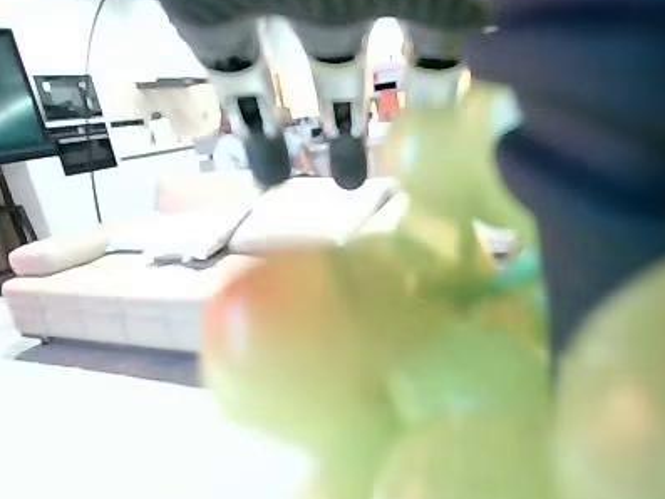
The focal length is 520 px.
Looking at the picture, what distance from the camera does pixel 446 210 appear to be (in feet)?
0.519

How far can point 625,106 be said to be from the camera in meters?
0.067

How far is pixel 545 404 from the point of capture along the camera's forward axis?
10.8 cm

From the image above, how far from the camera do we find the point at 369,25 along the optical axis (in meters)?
0.086

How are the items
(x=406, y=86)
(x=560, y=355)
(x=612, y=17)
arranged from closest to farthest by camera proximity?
(x=612, y=17)
(x=560, y=355)
(x=406, y=86)

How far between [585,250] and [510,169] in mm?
19

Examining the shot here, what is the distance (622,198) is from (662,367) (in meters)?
0.027

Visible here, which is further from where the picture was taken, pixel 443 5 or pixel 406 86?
pixel 406 86

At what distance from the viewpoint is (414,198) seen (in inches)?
6.32

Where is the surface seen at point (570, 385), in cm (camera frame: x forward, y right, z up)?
(8.3, 4.0, -2.3)

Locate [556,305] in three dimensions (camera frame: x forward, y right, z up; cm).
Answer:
(9.2, 4.1, -1.0)

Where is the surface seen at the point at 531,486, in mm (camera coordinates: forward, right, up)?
(105, 43, -51)

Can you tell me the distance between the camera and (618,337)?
0.081 metres

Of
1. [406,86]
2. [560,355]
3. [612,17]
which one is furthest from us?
[406,86]

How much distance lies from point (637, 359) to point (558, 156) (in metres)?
0.034

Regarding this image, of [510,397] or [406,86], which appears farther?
[406,86]

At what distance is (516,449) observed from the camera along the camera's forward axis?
4.45 inches

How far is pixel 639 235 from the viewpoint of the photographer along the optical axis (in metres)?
0.072

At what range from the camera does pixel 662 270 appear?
78mm
